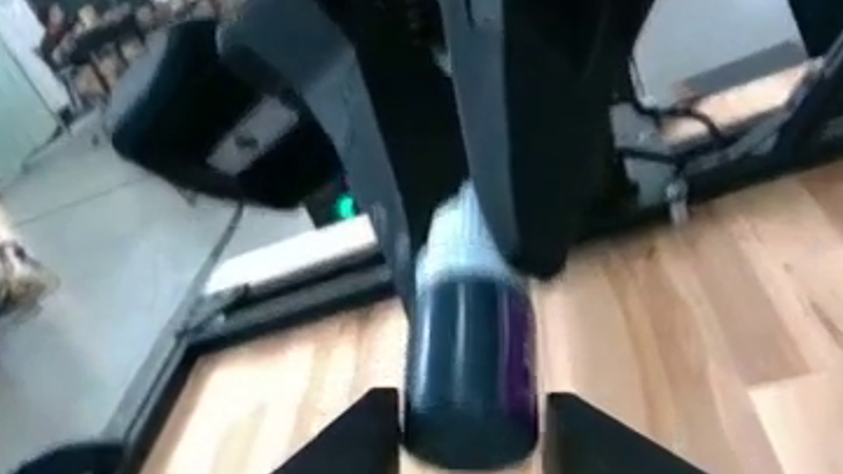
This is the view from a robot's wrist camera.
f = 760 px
**Question:** Quick one: fingertip distance to the bottle?
**Answer:** approx. 1.6 centimetres

